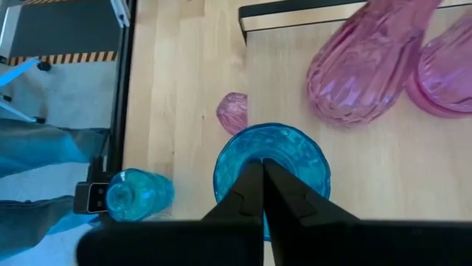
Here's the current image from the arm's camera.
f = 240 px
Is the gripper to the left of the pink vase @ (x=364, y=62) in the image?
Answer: Yes.
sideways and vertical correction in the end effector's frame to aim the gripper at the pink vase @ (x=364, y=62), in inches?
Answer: Right 2.6in and up 1.7in.
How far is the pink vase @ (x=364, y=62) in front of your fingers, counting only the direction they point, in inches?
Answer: 2.0in.
